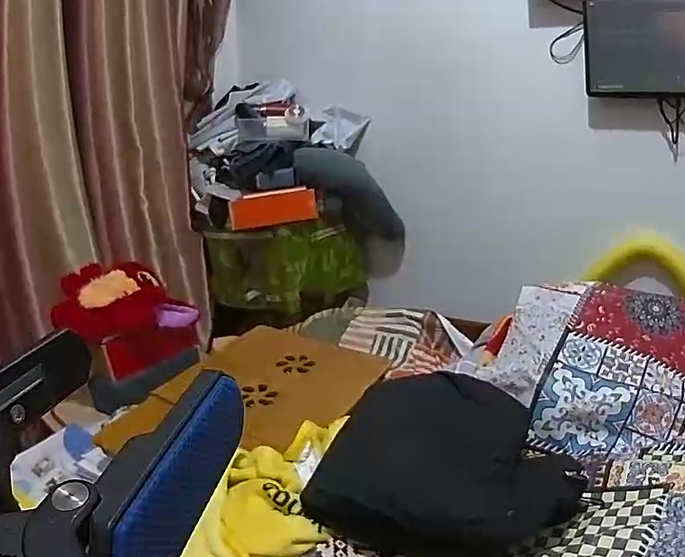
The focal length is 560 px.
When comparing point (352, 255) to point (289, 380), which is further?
point (352, 255)

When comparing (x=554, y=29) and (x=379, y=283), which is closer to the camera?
(x=554, y=29)

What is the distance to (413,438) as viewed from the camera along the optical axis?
1.990 feet

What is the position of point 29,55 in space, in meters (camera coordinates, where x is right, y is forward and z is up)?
(-1.027, 1.456, 0.644)

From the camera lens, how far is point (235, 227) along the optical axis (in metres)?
1.658

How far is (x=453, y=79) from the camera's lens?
1671mm

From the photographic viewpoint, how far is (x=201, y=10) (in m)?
1.965

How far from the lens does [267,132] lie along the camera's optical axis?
181.3 cm

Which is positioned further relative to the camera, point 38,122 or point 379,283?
point 379,283

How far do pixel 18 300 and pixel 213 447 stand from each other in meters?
1.690

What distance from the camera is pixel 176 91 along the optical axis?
1875 millimetres

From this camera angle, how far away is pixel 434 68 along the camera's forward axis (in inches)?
67.04

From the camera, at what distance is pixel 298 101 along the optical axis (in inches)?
82.16

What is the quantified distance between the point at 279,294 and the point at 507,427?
1.211 m

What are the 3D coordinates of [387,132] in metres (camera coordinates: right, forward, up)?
(0.148, 1.887, 0.505)

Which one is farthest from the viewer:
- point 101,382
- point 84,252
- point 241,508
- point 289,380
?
point 84,252

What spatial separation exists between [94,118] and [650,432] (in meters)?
1.766

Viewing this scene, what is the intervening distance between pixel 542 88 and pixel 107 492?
1.653 m

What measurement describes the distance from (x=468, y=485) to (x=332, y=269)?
54.24 inches

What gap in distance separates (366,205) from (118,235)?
85.5 centimetres

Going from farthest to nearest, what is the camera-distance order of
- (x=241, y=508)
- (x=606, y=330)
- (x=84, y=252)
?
(x=84, y=252) → (x=606, y=330) → (x=241, y=508)

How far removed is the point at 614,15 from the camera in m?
1.233

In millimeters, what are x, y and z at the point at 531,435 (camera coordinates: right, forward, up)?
(251, 716, -221)
